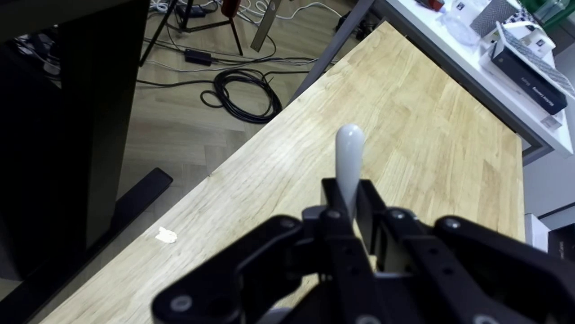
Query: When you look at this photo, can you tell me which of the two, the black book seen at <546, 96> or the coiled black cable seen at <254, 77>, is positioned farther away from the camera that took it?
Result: coiled black cable
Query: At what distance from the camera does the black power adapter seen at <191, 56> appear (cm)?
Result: 145.2
